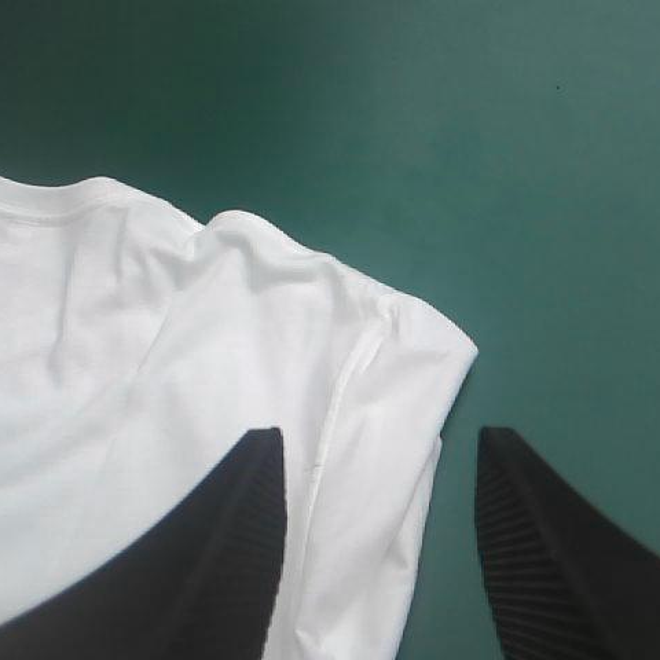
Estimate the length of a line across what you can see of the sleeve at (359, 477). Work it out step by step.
True size ≈ 5.5 cm
Edge pixels: (321, 467), (429, 496)
Size in the image = √((429 - 321)² + (496 - 467)²) = 112 px
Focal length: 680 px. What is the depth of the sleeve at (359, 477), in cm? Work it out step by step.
Depth = focal length × true size / size in the image = 680 × 5.5 / 112 = 33.4 cm
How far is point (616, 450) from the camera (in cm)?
35.4
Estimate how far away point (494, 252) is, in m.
0.42
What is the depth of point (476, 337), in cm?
39.2
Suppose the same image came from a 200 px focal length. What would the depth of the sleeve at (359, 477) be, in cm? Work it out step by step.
Depth = focal length × true size / size in the image = 200 × 5.5 / 112 = 9.8 cm
